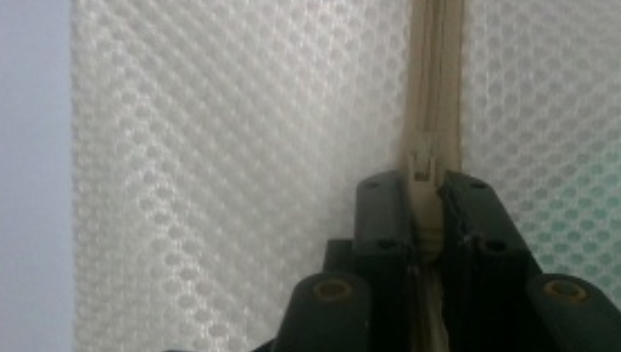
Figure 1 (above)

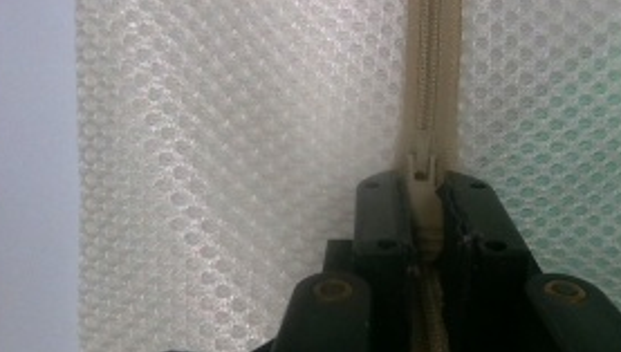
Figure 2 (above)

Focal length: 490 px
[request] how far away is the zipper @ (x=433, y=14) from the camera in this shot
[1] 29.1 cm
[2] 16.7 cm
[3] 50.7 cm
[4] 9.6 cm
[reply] [4]
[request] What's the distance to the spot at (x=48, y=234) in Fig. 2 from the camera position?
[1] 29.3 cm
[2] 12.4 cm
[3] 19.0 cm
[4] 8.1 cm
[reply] [2]
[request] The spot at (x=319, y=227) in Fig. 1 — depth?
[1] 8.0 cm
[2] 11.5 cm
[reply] [2]
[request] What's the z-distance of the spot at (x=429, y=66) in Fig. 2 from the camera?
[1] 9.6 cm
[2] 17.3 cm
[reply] [1]
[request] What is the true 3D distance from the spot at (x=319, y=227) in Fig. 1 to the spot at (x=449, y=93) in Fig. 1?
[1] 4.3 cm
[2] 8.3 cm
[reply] [1]
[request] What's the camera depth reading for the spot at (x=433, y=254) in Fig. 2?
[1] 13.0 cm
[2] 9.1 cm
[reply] [2]
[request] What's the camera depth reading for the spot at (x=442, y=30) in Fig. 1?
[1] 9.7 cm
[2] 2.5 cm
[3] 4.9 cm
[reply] [1]
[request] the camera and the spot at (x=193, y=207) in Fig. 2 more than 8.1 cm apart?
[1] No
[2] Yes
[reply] [2]
